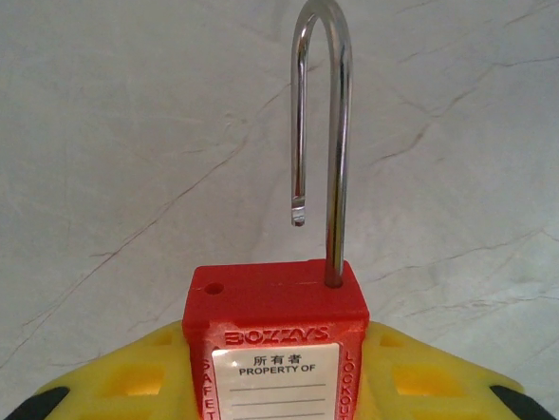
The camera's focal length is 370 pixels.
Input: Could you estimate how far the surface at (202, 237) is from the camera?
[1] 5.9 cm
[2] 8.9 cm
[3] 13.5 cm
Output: 3
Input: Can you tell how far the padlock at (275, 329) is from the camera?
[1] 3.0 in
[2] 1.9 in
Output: 1
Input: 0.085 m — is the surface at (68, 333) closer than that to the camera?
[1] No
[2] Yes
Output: 1
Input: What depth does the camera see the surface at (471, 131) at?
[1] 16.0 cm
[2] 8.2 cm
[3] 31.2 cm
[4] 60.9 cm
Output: 1
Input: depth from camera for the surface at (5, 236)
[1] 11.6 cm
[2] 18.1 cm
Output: 1
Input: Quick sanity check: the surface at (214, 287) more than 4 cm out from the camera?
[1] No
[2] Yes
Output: 2
